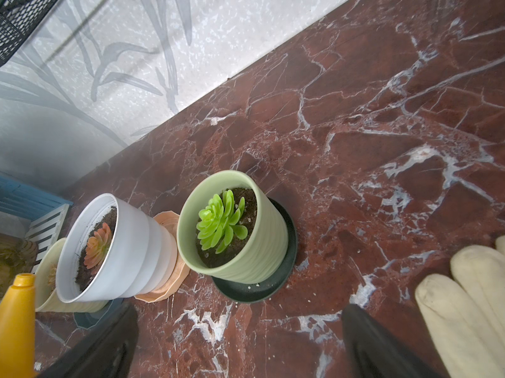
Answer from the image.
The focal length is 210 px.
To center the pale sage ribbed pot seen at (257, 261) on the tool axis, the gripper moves 17 millimeters to the right and 62 millimeters down.
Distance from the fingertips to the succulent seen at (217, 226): 128 millimeters.
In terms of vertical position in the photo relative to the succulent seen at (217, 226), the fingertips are further down.
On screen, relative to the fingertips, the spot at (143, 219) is higher.
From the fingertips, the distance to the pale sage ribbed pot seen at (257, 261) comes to 113 millimeters.
